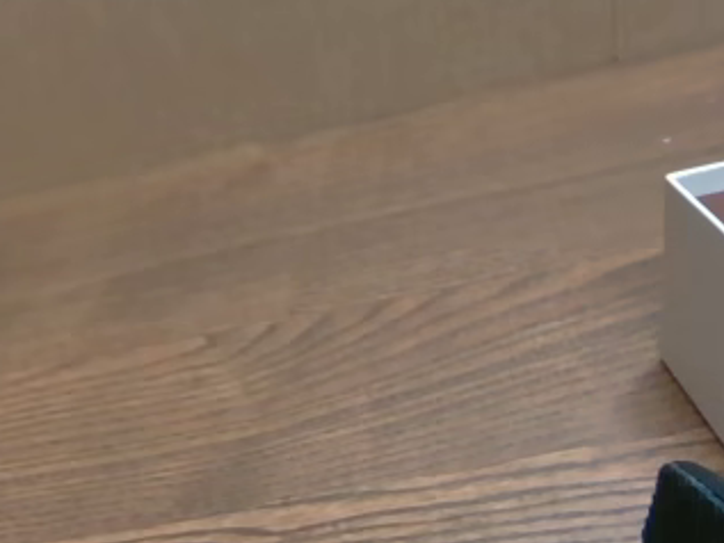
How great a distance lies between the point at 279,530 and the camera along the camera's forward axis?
29.4 cm

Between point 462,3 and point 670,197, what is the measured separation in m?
0.330

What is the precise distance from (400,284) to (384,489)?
0.137 m

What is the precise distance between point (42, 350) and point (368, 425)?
0.697ft

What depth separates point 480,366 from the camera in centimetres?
35.1

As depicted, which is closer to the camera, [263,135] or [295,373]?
[295,373]

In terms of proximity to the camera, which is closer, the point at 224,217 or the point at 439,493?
the point at 439,493

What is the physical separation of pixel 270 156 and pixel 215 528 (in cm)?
34.3

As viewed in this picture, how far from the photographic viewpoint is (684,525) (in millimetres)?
94

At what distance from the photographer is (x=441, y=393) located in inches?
13.38

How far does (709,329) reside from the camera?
11.04 inches

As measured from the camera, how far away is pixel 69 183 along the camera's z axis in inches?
24.08

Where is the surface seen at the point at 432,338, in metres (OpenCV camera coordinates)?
(0.033, 0.032, 0.371)

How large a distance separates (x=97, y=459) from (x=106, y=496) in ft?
0.081

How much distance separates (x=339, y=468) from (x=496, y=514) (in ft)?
0.219

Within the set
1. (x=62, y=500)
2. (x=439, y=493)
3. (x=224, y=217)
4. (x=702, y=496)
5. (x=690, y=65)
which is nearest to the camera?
(x=702, y=496)

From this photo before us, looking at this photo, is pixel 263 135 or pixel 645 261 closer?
pixel 645 261

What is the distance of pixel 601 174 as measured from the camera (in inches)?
18.41

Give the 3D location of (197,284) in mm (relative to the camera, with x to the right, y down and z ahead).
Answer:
(-102, 8, 451)

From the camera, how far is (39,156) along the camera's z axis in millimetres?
596

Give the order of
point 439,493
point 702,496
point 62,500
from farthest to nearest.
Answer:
point 62,500 > point 439,493 > point 702,496

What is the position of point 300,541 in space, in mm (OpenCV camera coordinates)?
(-24, 103, 289)

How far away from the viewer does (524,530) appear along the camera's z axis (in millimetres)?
278
